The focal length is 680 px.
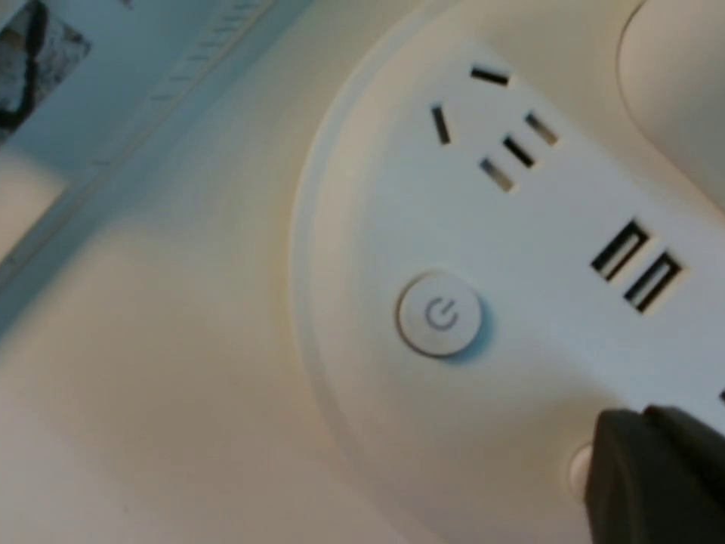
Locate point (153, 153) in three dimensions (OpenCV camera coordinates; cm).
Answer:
(-4.6, -2.7, 15.4)

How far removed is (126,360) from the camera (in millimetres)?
149

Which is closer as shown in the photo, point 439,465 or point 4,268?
point 439,465

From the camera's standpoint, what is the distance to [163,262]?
0.499 feet

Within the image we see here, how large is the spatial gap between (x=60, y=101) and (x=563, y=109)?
0.107 meters

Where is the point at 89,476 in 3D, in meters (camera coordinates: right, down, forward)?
(-0.058, 0.043, 0.146)

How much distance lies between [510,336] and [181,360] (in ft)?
0.235

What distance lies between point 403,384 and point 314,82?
2.99 inches

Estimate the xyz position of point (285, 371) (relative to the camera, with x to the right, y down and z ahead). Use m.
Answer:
(-0.017, 0.022, 0.151)

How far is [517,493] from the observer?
12.2 cm

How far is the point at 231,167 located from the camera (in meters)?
0.155

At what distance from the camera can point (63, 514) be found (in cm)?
14.5

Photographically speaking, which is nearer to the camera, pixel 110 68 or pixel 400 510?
pixel 400 510

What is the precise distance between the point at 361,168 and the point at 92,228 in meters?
0.065

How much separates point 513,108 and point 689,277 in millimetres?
46

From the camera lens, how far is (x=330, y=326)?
0.124m

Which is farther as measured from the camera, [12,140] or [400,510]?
[12,140]

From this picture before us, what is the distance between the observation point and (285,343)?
0.152m

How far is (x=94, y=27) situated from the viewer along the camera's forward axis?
15.4 cm

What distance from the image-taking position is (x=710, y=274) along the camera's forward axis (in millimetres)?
128

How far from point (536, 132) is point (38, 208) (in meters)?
0.106
